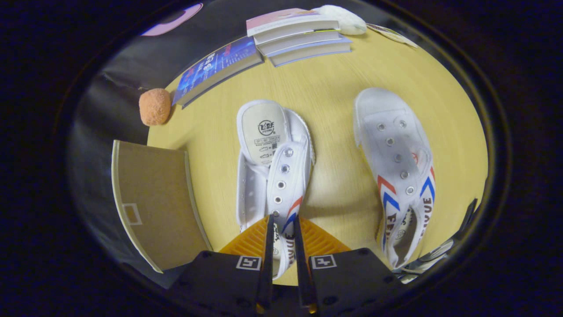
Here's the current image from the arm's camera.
**how far away is the point at 321,168 from the camera in this shot**
20.4 centimetres

**So how far away from us is the point at 250,131 in this picture?**
14.4 centimetres

**i need the depth for the point at 213,136**
26.9 centimetres

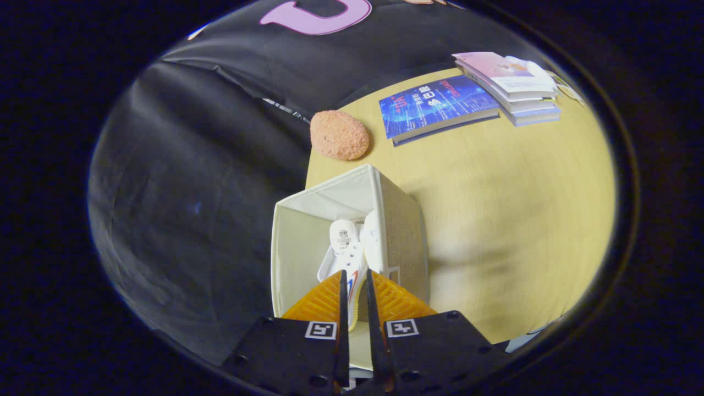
**how far away is the point at 281,77 from the camera in this shot**
44.5 centimetres

**So how far away from us is the point at 224,210 in this picture?**
46.6 centimetres

**i need the depth for the point at 265,220**
57.2 centimetres

